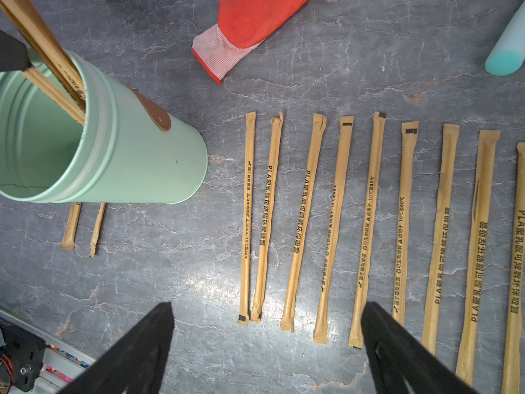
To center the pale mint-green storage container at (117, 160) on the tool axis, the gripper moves 11.2 cm to the left and 3.3 cm up.
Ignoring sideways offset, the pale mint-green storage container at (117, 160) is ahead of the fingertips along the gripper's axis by 9.5 cm.
